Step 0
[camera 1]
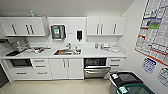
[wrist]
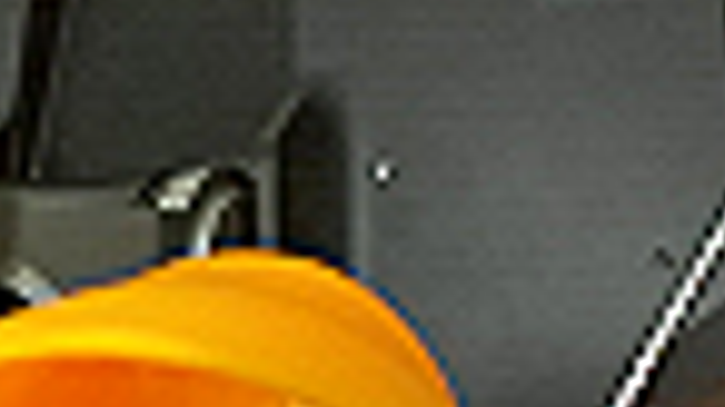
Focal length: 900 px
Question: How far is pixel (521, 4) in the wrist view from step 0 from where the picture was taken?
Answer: about 452 millimetres

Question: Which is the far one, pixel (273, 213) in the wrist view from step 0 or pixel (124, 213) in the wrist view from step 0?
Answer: pixel (273, 213) in the wrist view from step 0

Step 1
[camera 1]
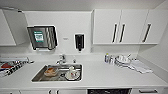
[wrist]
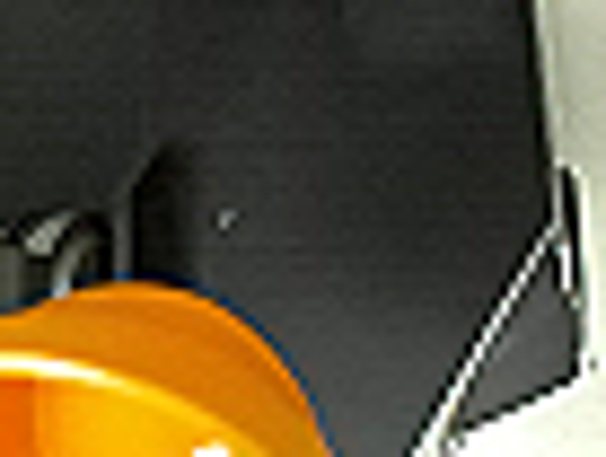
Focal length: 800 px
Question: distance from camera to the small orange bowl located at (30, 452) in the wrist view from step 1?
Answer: about 170 millimetres

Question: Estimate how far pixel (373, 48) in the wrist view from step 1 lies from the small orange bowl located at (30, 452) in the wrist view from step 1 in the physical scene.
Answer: about 337 millimetres

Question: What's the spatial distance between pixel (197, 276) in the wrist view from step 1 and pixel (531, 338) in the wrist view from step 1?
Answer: about 177 millimetres

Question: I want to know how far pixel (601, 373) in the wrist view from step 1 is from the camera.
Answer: about 691 millimetres

